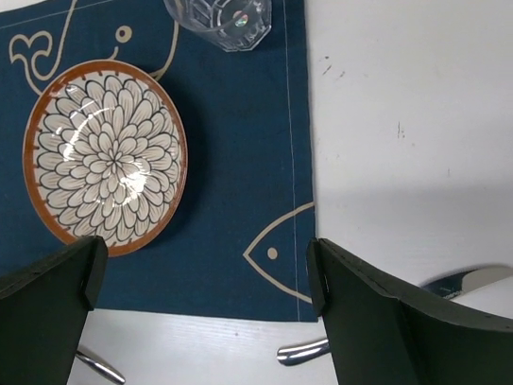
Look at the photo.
### Is the plate at pixel (107, 148) to the left of the fingers?
Yes.

### To reach the placemat at pixel (228, 256) in this image, which way should the plate at pixel (107, 148) go vertically?
down

### Consider the plate at pixel (107, 148). Is the placemat at pixel (228, 256) to its right or its left in the image?
right

